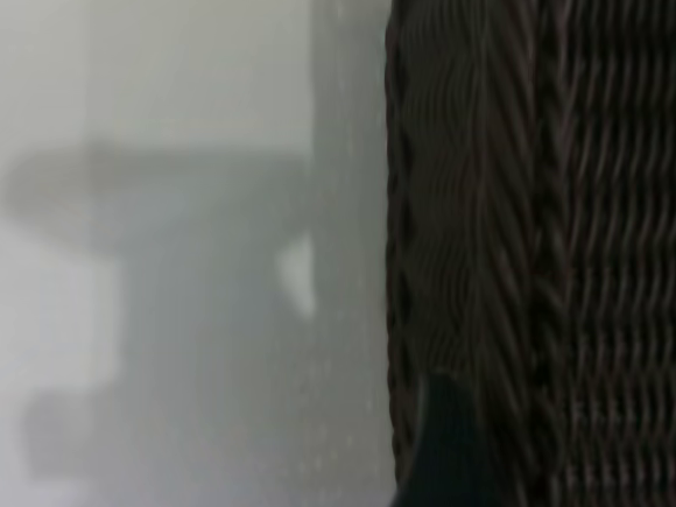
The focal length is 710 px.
does the camera sit more than 6 inches from the point at (128, 112)
Reply YES or NO.
=> YES.
Range to the point at (4, 230)? Use inches.
=> 8.0
What is the distance between the camera and the point at (307, 405)? Use inches.
=> 8.8
Given the point at (174, 494) and the point at (466, 467), return the one farther from the camera.
=> point at (174, 494)
Estimate the distance from the camera to the point at (260, 506). Use inches.
=> 8.7
Check whether the distance from the camera to the point at (129, 220) exceeds 10 inches. Reply YES or NO.
=> NO.
